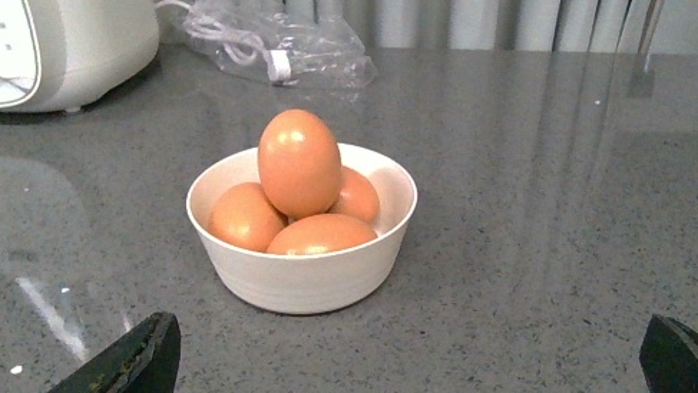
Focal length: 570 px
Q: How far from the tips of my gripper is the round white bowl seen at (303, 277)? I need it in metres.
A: Roughly 0.162 m.
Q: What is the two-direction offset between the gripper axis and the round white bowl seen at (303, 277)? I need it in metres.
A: 0.032 m to the left, 0.089 m down.
